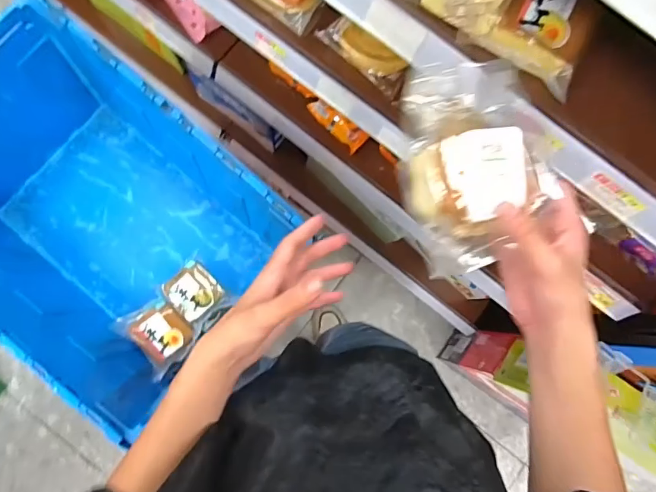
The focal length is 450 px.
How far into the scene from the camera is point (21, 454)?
4.232ft

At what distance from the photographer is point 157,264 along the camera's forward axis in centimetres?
93.1

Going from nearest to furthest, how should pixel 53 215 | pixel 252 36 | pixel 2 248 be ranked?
pixel 252 36
pixel 2 248
pixel 53 215

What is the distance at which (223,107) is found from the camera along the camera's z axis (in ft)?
4.02

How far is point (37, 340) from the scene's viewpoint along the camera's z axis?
0.67 metres

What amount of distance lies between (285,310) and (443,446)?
178 mm

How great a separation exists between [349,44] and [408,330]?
95.9 centimetres

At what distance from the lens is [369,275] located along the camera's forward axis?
145.3 cm

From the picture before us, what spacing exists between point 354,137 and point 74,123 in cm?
60.4

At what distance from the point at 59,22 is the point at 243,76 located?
0.41 meters

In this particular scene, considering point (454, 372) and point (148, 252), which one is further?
point (454, 372)

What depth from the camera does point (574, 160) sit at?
51.0 cm

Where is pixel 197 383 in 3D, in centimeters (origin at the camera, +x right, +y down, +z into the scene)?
(-11.1, 11.7, 37.7)

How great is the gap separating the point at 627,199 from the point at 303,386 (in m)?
0.41

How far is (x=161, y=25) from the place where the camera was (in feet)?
3.37

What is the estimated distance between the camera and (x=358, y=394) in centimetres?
40.8

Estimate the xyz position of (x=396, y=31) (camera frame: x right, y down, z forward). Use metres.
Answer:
(0.078, -0.243, 0.522)

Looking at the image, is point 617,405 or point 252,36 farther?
point 617,405

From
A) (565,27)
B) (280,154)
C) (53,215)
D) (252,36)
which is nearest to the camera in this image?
(565,27)

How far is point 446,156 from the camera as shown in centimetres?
36.0

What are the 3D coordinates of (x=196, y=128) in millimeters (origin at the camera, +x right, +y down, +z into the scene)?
(-198, -176, 674)

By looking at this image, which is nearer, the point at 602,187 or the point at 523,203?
the point at 523,203

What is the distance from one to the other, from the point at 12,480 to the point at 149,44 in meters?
1.33
